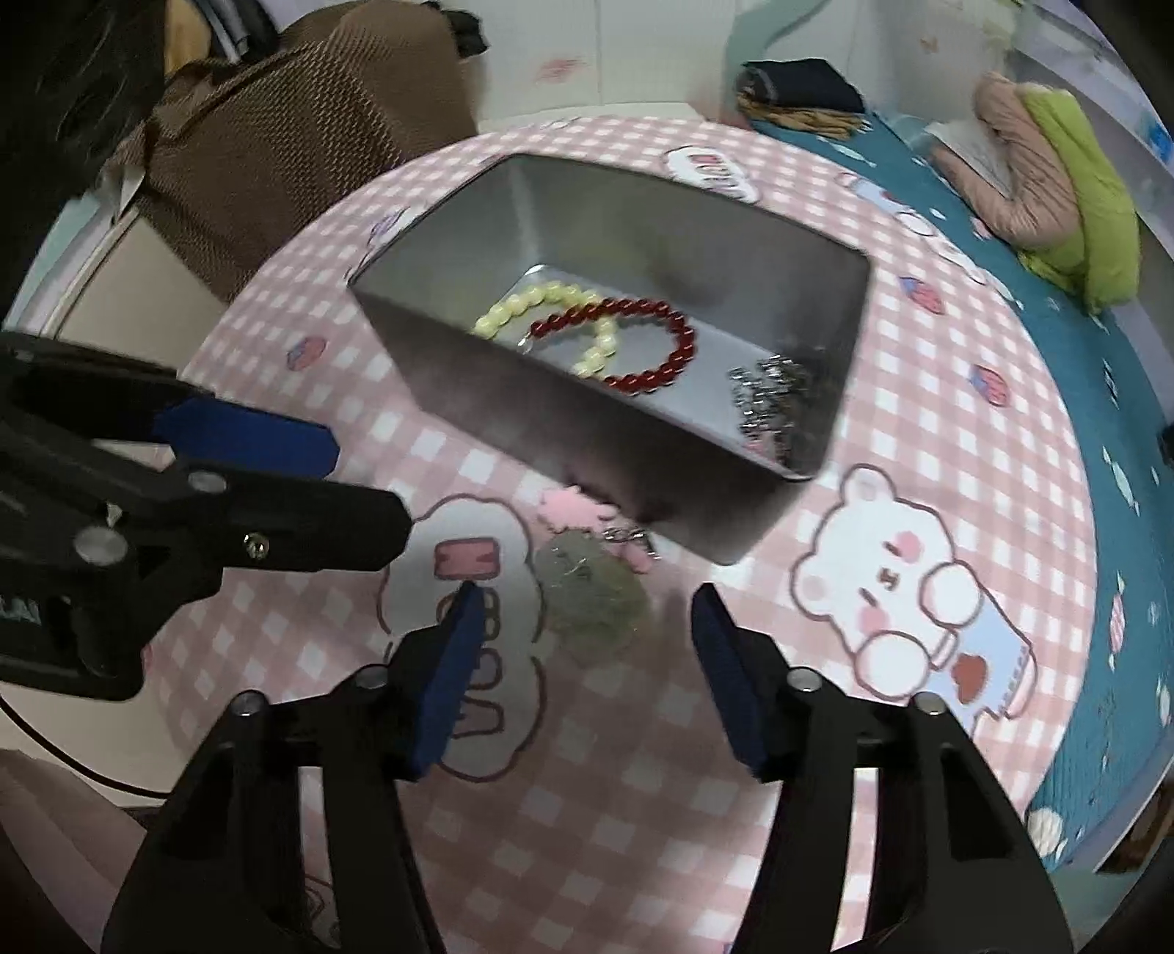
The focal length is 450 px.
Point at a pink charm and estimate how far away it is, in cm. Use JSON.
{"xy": [564, 508], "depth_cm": 15.2}
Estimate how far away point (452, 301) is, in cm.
16.9
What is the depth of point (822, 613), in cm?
13.2
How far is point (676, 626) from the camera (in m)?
0.135
